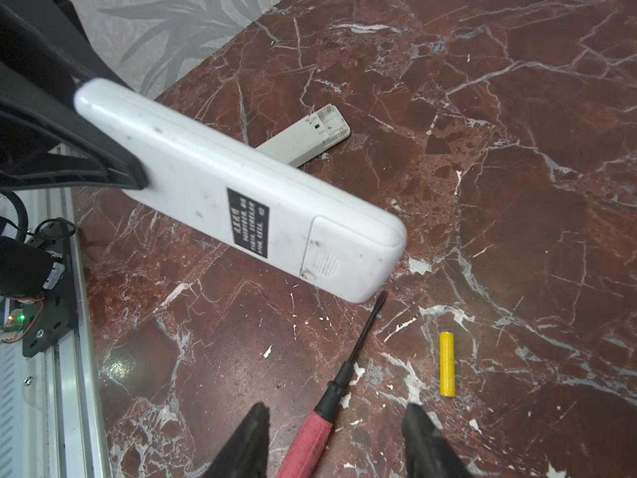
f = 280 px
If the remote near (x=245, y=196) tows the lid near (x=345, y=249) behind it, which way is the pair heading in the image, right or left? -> left
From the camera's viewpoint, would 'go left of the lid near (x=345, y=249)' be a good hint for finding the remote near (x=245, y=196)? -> yes
